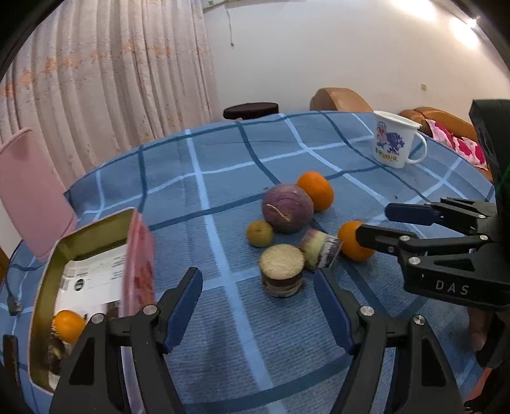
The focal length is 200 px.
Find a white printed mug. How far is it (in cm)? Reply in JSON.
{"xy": [395, 131], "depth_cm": 25.5}
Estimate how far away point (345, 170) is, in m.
0.286
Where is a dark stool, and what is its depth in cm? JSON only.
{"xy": [247, 111], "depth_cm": 177.3}
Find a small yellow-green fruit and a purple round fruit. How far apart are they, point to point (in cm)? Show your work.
Small yellow-green fruit: pixel (259, 231), depth ≈ 17.9 cm
Purple round fruit: pixel (287, 207), depth ≈ 17.1 cm
Difference across the image ≈ 3.3 cm
Depth difference = 17.9 - 17.1 = 0.8 cm
Distance = √(difference across the image² + depth difference²) = √(3.3² + 0.8²) = 3.4 cm
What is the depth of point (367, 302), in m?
0.132
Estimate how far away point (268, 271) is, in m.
0.136
